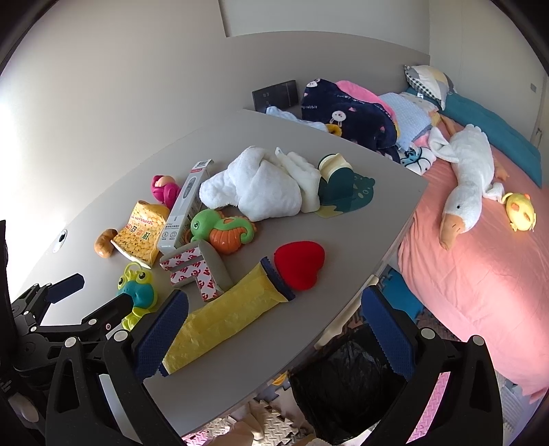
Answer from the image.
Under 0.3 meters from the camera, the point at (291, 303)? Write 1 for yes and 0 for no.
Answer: 1
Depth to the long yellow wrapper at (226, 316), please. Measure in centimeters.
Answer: 16.5 centimeters.
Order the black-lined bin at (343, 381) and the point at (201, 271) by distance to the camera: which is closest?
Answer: The point at (201, 271).
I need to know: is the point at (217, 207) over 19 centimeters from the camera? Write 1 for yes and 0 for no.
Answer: 1
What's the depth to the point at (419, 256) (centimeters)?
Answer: 63.7 centimeters.
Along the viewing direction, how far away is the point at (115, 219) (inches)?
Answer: 11.7 inches.
